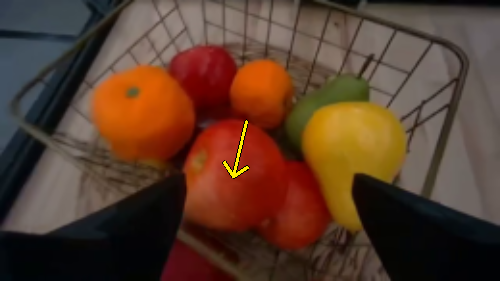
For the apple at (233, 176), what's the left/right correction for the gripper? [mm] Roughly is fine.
left 21 mm
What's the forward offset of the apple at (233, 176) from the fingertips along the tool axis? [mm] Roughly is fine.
40 mm
